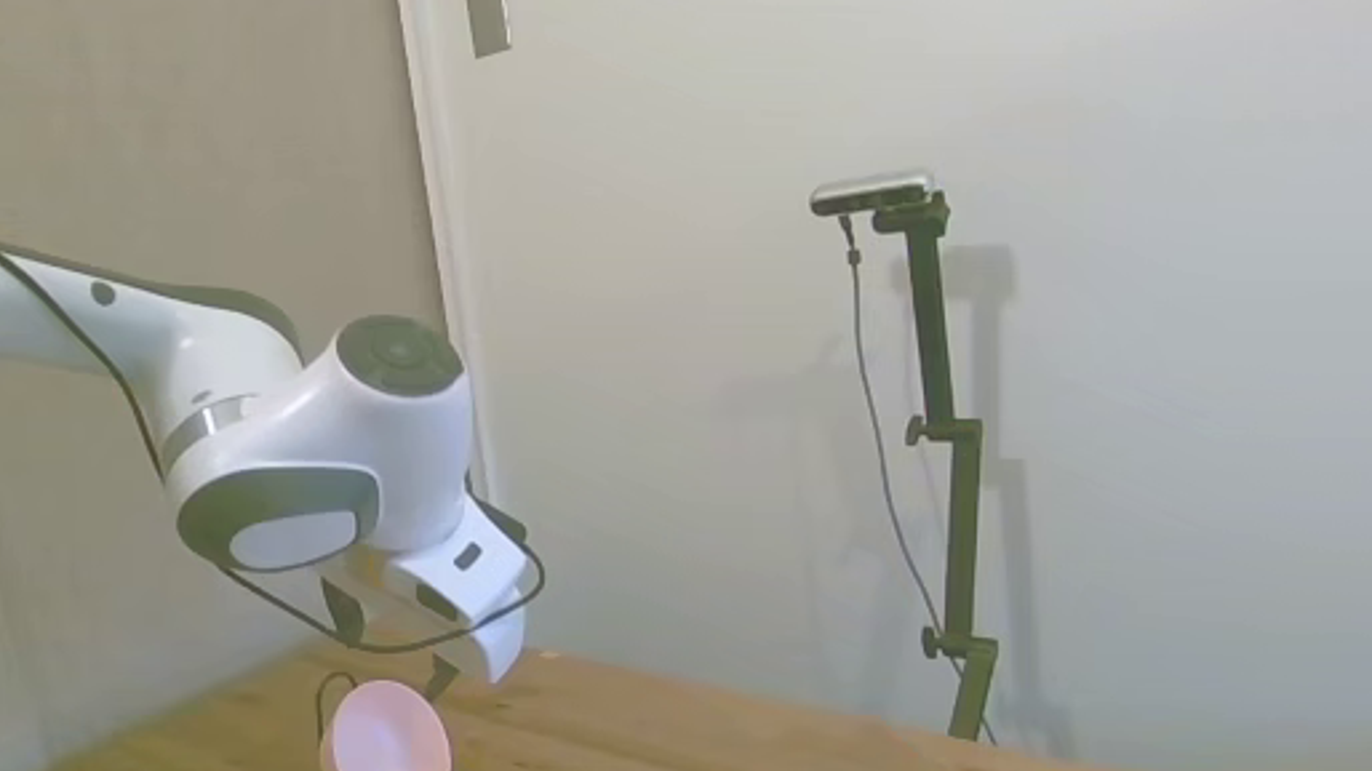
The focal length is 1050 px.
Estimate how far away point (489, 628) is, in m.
0.678
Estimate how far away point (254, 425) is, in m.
0.559
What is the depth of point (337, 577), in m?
0.755
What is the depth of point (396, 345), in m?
0.572
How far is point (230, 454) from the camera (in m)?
0.552
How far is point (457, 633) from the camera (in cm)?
70.6
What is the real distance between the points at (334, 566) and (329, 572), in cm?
1.2
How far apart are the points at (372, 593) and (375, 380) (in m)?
0.229
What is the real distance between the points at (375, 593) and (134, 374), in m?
0.222
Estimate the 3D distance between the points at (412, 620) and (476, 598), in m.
0.089
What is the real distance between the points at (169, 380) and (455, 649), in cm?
26.0
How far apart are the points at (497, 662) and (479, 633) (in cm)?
3.5
